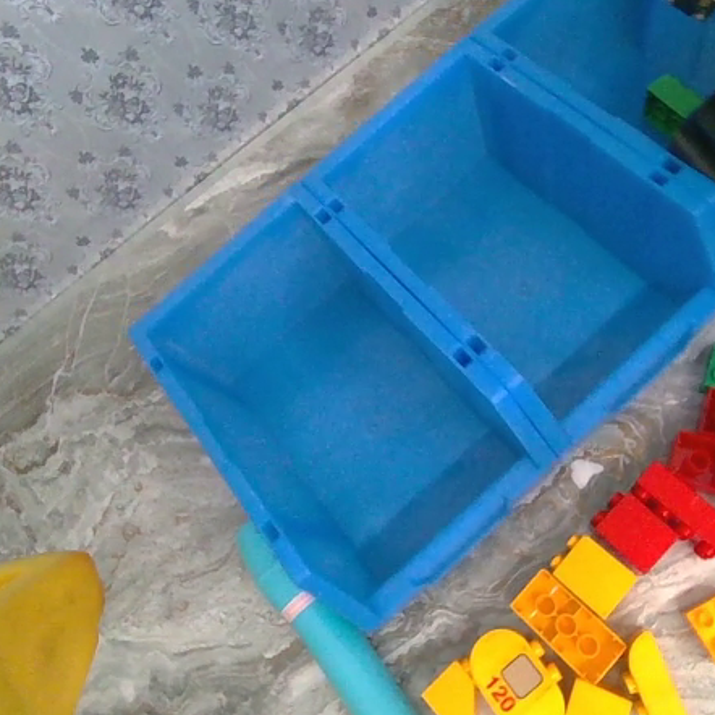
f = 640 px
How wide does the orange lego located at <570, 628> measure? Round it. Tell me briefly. Just about 3cm.
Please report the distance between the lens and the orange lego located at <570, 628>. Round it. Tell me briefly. Around 38cm.
